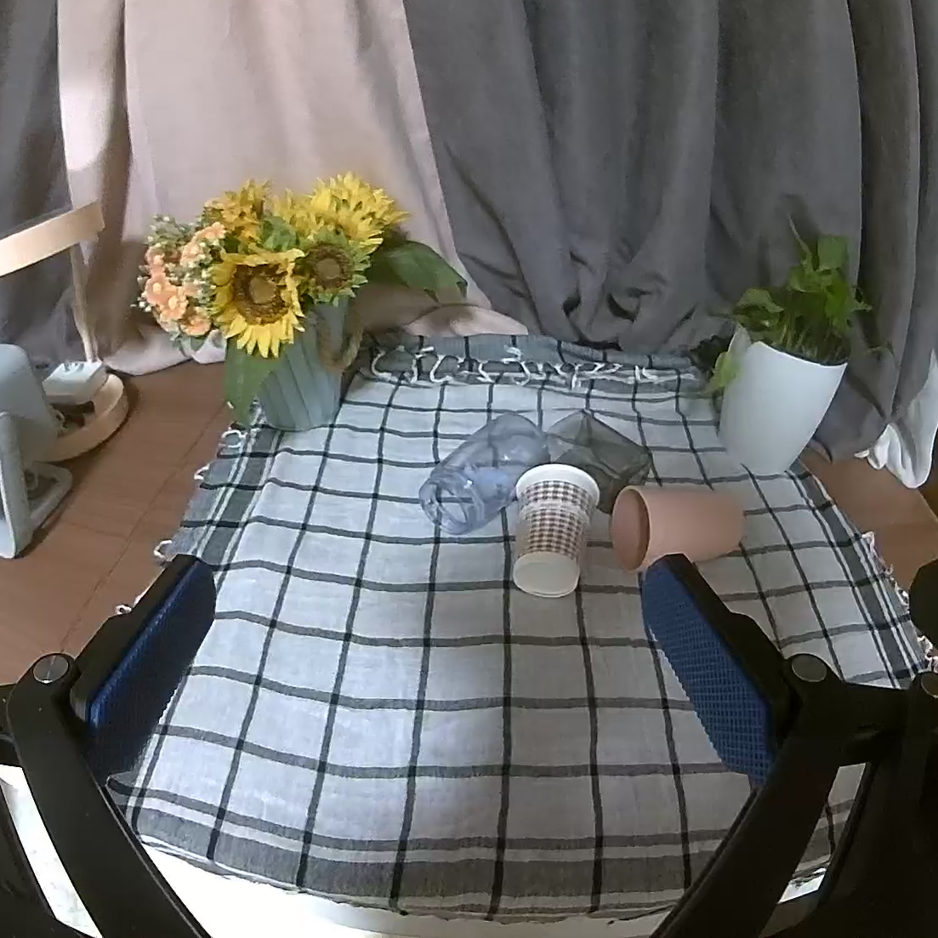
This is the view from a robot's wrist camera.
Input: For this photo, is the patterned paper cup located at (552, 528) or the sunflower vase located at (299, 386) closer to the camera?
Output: It looks like the patterned paper cup is nearer.
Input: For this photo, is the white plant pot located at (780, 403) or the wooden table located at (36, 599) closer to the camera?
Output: It looks like the wooden table is nearer.
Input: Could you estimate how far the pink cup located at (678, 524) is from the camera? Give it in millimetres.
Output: That's 376 millimetres.
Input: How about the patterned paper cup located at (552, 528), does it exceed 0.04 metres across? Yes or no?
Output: Yes.
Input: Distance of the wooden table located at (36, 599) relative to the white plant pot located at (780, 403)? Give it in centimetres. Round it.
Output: My estimate is 76 centimetres.
